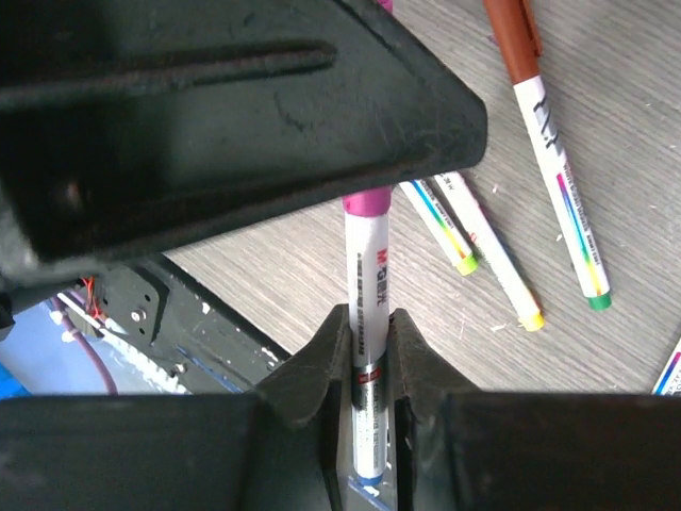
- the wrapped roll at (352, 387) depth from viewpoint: not visible
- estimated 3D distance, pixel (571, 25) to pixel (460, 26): 41 mm
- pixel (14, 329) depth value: 517 mm
